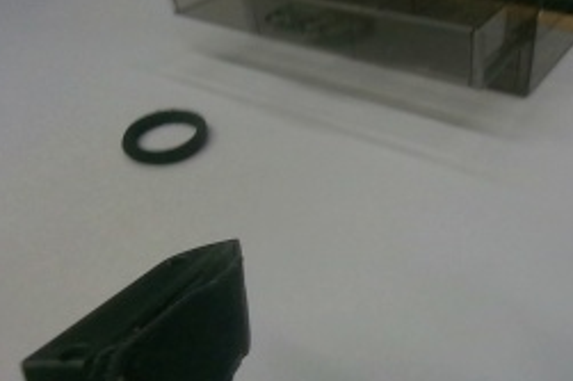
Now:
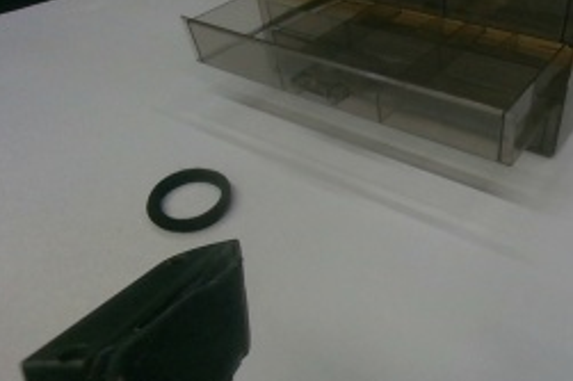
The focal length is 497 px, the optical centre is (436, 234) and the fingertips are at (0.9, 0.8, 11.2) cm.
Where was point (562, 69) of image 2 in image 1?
[532, 12]
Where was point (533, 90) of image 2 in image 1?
[503, 20]
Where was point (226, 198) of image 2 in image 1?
[202, 135]
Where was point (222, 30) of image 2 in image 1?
out of view
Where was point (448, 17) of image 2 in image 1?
out of view
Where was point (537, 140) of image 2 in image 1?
[510, 73]
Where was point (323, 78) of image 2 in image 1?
[297, 16]
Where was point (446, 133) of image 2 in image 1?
[418, 61]
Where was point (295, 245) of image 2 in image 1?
[271, 173]
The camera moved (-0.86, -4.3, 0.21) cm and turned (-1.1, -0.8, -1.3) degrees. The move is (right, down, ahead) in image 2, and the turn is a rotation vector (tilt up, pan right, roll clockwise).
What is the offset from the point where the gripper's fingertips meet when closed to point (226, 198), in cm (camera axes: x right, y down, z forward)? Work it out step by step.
Same point in image 1: (202, 135)
Lens distortion: small
With the camera's turn undone = (202, 135) rotated by (1.1, 0.8, 1.3) degrees = (212, 121)
Disparity in y = 121 - 198 = -77 px
Pixels from centre = 121 - 234 = -113 px
Depth = (focal length * move down - pixels from centre * move ahead) / disparity = (497 * (-4.3) - (-113) * 0.21) / (-77) = (-2137.1 - (-23.73)) / (-77) = -2113.37 / (-77) = 27.4 cm
Right of the camera = (x - centre x) * depth / focal length = (226 - 436) * 27.4 / 497 = -11.6 cm
Down from the camera = (y - centre y) * depth / focal length = (198 - 234) * 27.4 / 497 = -2.0 cm
Offset = (right, down, depth) - fingertips = (-11.6, -2.0, 27.4) - (0.9, 0.8, 11.2) = (-12.5, -2.8, 16.2) cm
Between the fingers? no
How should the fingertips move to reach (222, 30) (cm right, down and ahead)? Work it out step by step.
Same point in image 1: out of view, so can't triangulate
Estimated depth: about 29.4 cm
Right of the camera = (x - centre x) * depth / focal length = (222 - 436) * 29.4 / 497 = -12.7 cm
Down from the camera = (y - centre y) * depth / focal length = (30 - 234) * 29.4 / 497 = -12.1 cm
Offset = (right, down, depth) - fingertips = (-12.7, -12.1, 29.4) - (0.9, 0.8, 11.2) = (-13.6, -12.9, 18.2) cm
Between the fingers? no
